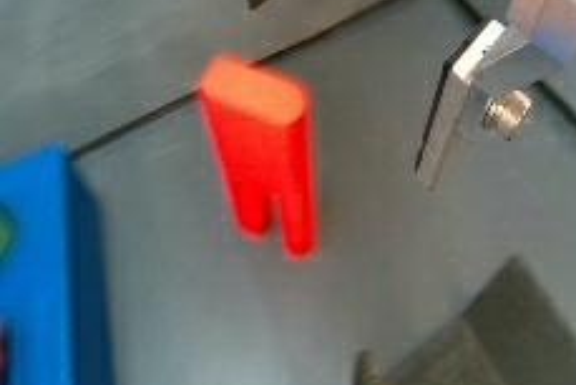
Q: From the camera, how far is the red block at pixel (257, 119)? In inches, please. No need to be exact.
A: approx. 7 inches
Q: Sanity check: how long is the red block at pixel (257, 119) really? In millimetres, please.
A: approx. 97 millimetres
